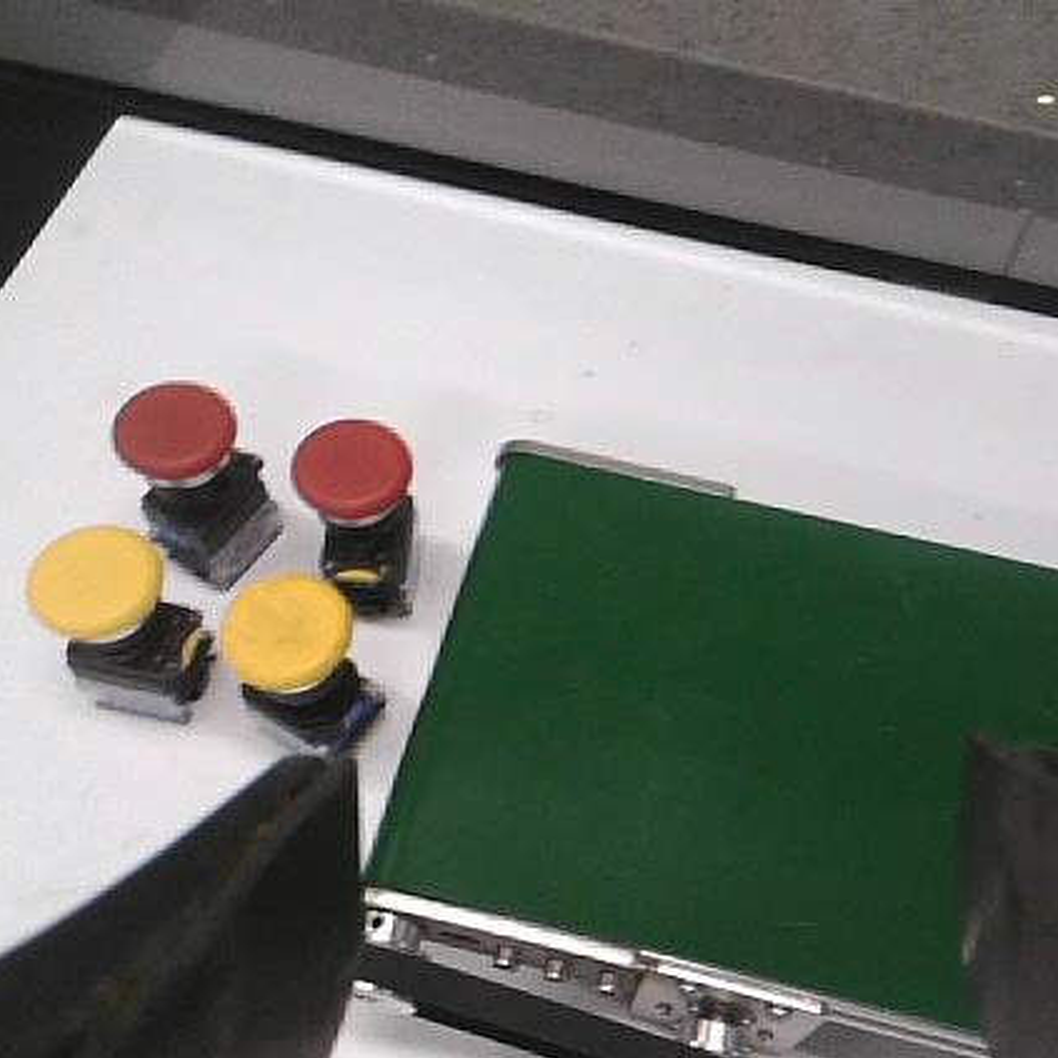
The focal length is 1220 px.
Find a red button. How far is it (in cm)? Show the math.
Location: (171, 426)
Edge pixels: (113, 432), (233, 432)
Span in pixels = 233 - 113 = 120 px
True span ≈ 3.7 cm
Distance = focal length * true span / span in pixels = 1220 * 3.7 / 120 = 37.6 cm
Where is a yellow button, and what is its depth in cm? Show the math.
Location: (93, 586)
Edge pixels: (28, 582), (161, 582)
Span in pixels = 161 - 28 = 133 px
True span ≈ 3.7 cm
Distance = focal length * true span / span in pixels = 1220 * 3.7 / 133 = 33.9 cm
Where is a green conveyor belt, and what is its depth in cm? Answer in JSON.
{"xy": [704, 706], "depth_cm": 36.5}
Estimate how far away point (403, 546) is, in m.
0.423
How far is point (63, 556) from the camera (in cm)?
36.7
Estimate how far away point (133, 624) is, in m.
0.363
